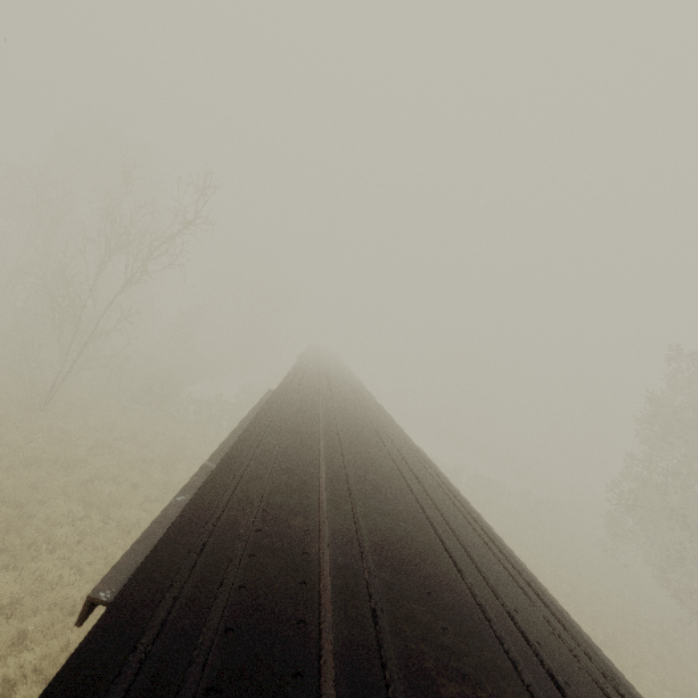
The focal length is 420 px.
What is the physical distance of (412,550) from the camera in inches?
134

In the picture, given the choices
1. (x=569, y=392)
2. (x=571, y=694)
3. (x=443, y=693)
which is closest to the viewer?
(x=443, y=693)

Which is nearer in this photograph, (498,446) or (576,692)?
(576,692)

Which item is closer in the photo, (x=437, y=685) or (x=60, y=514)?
(x=437, y=685)

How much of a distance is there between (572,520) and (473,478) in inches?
391

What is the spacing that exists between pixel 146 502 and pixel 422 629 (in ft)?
43.8

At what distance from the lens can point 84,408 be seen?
18735 mm

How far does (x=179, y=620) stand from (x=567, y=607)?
69.2ft

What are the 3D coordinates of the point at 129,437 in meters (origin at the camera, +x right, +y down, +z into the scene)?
(-8.25, 3.29, 16.63)

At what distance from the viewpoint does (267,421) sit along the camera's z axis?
6.34 m

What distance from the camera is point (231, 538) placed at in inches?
115

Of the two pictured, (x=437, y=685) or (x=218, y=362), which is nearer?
(x=437, y=685)

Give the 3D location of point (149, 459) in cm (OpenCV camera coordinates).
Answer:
(-750, 414, 1664)

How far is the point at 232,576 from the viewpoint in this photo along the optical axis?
8.07 ft

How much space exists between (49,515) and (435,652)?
1201cm

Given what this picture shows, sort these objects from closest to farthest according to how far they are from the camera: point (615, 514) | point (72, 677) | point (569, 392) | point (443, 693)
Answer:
1. point (72, 677)
2. point (443, 693)
3. point (615, 514)
4. point (569, 392)

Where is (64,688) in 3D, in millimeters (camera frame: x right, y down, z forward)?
(-1027, 1224, 1656)

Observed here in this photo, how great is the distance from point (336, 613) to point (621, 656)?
59.1 ft

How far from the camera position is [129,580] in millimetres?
2294

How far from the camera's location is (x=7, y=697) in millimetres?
7063

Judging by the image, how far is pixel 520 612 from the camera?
328cm
